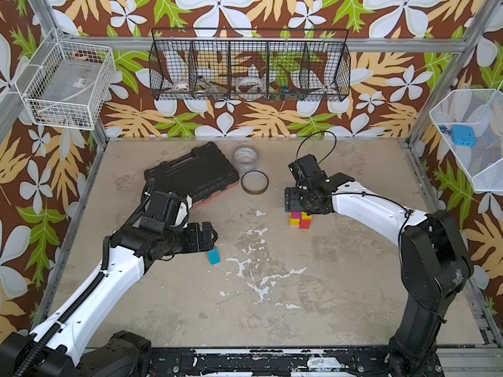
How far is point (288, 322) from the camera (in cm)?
82.3
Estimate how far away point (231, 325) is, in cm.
82.4
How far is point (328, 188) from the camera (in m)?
0.671
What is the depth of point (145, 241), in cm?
57.4
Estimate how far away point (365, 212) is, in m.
0.595
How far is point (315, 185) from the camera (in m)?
0.697
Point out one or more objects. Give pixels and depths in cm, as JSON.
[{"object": "metal jar lid ring", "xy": [252, 179], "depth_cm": 110.5}]
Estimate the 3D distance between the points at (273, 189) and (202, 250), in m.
0.416
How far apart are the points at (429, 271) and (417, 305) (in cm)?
9.8
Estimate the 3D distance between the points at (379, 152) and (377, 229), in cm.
71.2
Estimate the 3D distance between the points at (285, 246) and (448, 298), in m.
0.479
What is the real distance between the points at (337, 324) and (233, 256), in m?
0.324
